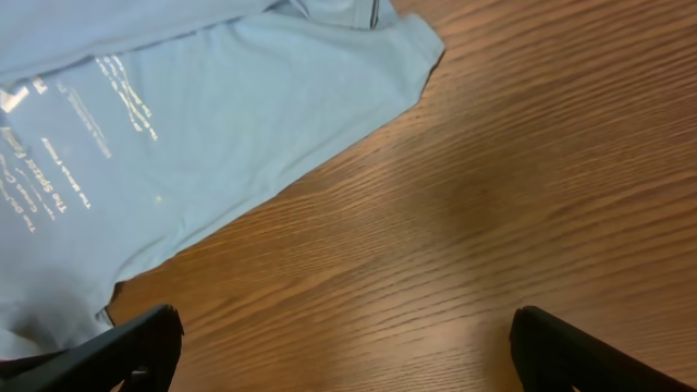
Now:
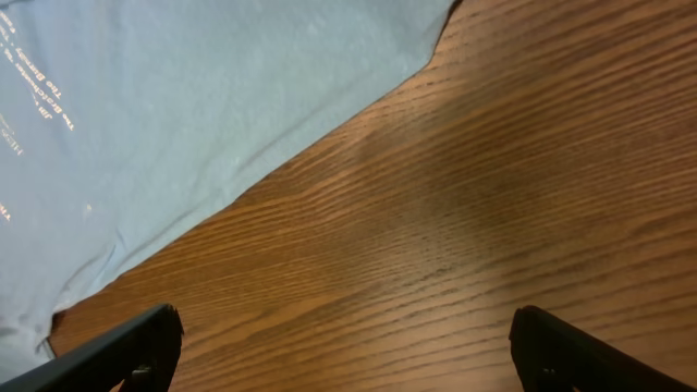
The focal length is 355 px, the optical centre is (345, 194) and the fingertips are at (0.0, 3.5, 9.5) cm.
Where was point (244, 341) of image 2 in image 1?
[273, 307]
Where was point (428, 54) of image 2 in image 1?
[416, 98]
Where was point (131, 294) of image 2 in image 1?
[184, 270]
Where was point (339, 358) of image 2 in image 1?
[348, 317]
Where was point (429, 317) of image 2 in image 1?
[417, 281]
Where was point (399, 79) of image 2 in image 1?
[398, 113]
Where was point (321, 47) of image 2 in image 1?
[346, 89]
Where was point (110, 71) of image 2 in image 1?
[192, 99]
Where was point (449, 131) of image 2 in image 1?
[430, 148]
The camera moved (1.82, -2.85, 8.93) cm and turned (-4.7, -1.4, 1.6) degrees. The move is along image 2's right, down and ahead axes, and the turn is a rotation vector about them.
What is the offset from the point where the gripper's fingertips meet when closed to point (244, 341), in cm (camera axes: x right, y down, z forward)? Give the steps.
Match in image 1: (273, 307)
Lens distortion: small
Corrected for the turn = (273, 307) rotated by (4.7, 1.4, -1.6) degrees = (286, 277)
Shift in y = 277 − 341 = -64 px
Pixels from centre = 277 − 194 = 83 px
Depth = (focal length × move down − pixels from centre × move ahead) ÷ shift = (355 × (-2.85) − 83 × 8.93) ÷ (-64) = (-1011.75 − 741.19) ÷ (-64) = -1752.94 ÷ (-64) = 27.4 cm
Right of the camera = (x − centre x) × depth ÷ focal length = (244 − 345) × 27.4 ÷ 355 = -7.8 cm
Down from the camera = (y − centre y) × depth ÷ focal length = (341 − 194) × 27.4 ÷ 355 = 11.3 cm
From the fingertips = (right, down, depth) − fingertips = (-7.8, 11.3, 27.4) − (0.0, 3.5, 9.5) = (-7.8, 7.8, 17.9) cm
Between the fingers? no
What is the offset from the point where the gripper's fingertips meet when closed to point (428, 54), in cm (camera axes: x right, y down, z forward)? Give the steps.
Match in image 1: (416, 98)
Lens distortion: small
Corrected for the turn = (416, 98) rotated by (4.7, 1.4, -1.6) degrees = (424, 63)
Shift in y = 63 − 54 = 9 px, too small to triangulate
Depth ≈ 17.9 cm
Right of the camera = (x − centre x) × depth ÷ focal length = (428 − 345) × 17.9 ÷ 355 = 4.2 cm
Down from the camera = (y − centre y) × depth ÷ focal length = (54 − 194) × 17.9 ÷ 355 = -7.1 cm
From the fingertips = (right, down, depth) − fingertips = (4.2, -7.1, 17.9) − (0.0, 3.5, 9.5) = (4.2, -10.6, 8.4) cm
Between the fingers? no
